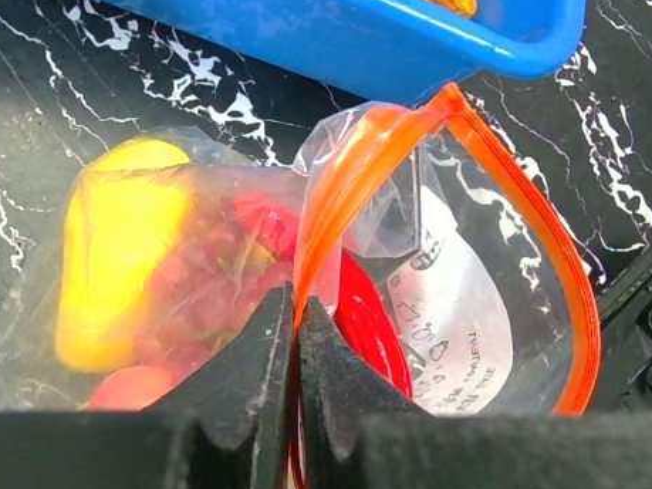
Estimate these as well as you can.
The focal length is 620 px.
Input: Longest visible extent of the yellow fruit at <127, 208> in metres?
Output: 0.116 m
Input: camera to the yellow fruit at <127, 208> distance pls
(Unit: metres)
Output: 0.283 m
